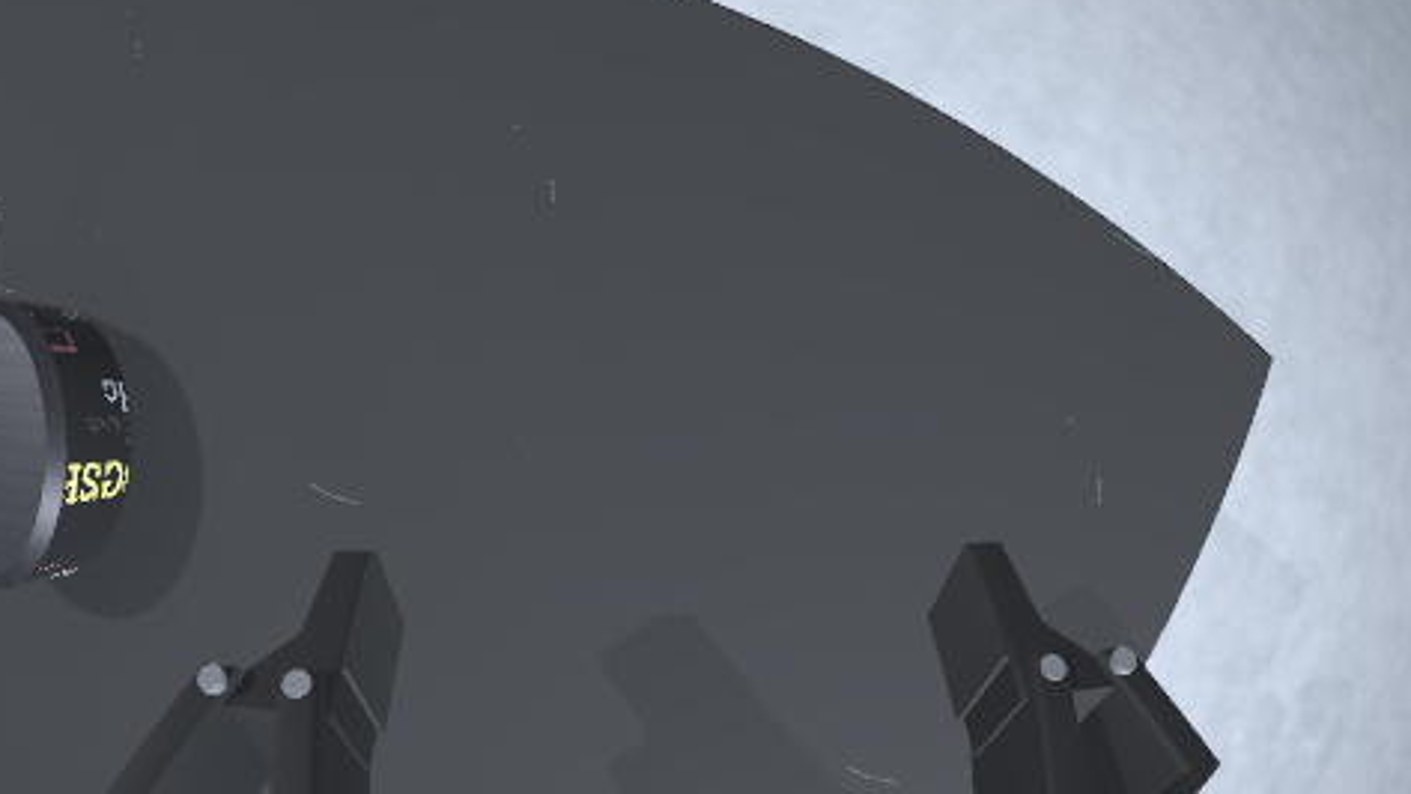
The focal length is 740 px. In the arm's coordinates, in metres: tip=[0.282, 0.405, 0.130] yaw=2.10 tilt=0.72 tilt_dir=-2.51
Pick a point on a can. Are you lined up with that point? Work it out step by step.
Can: pixel (19, 443)
Where the gripper would land, going straight down: (678, 548)
Offset right in the picture ≈ -0.168 m
Offset up in the picture ≈ 0.030 m
Picture right, in the arm's axes = (cos(yaw), sin(yaw)) = (cos(2.10), sin(2.10)) = (-0.505, 0.863)
Picture up, in the arm's axes = (-sin(yaw), cos(yaw)) = (-0.863, -0.505)
Move = offset right × picture right + offset up × picture up = -0.168 × (-0.505, 0.863) + 0.030 × (-0.863, -0.505) = (0.059, -0.160) m
Goal = tip + move = (0.282, 0.405) + (0.059, -0.160) = (0.341, 0.245) m
Length of the move = √(0.059² + (-0.160)²) = 0.171 m
Lined up (within 0.02 m)? 0.171 ≥ 0.02, so no
